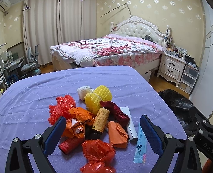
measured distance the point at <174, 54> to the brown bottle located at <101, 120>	203.6cm
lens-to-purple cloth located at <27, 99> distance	24.3cm
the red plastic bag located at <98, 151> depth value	10.2cm
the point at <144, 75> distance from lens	136.1cm
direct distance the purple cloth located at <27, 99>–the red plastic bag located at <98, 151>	32.0cm
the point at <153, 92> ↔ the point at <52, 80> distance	40.5cm
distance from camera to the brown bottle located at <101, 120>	16.6cm
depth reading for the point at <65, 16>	197.0cm
